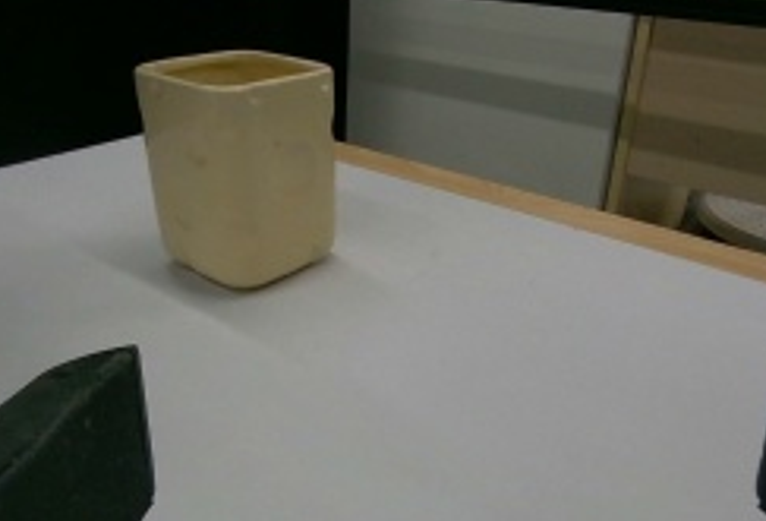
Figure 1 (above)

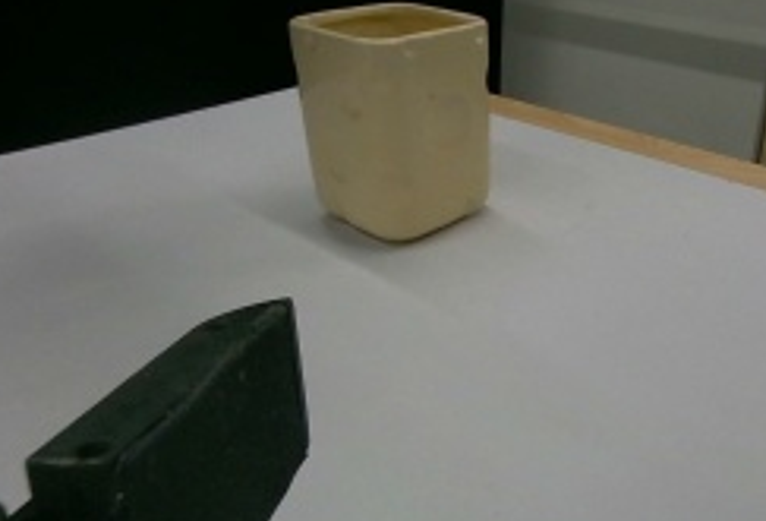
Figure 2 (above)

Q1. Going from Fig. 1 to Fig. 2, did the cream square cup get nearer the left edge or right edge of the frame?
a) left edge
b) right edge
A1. b

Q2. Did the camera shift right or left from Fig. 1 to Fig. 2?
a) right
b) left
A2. b

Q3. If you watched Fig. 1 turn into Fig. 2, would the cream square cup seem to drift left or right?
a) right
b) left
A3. a

